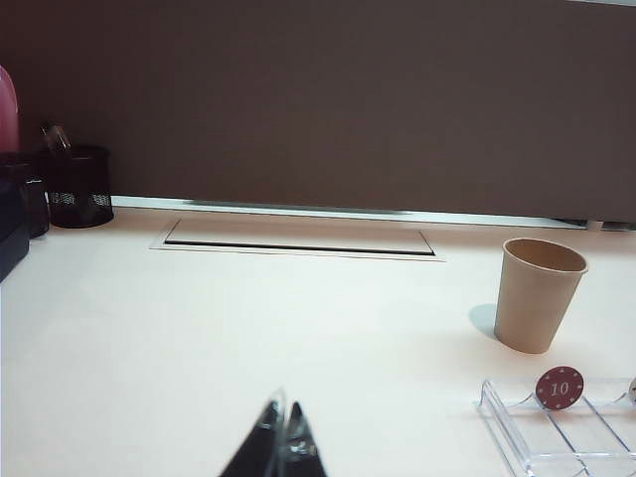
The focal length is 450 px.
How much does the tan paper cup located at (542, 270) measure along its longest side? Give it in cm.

11.0cm

